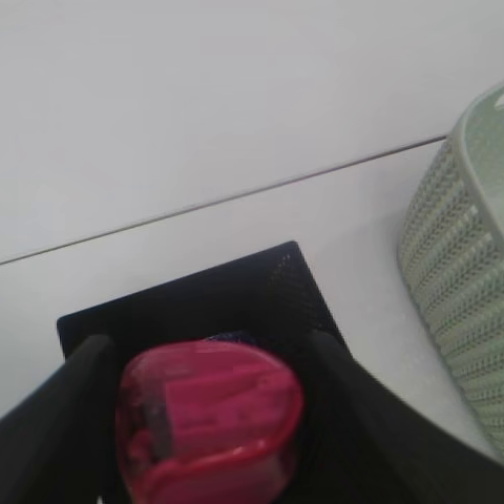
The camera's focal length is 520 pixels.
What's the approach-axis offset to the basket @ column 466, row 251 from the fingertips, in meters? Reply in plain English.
Only counting the approach direction, the basket @ column 466, row 251 is forward of the fingertip plane by 0.081 m.
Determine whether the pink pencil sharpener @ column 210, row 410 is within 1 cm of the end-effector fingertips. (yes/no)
No.
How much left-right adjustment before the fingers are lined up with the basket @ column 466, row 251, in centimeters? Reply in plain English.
The lateral move that lines the hand up with the basket @ column 466, row 251 is 9.8 cm to the right.
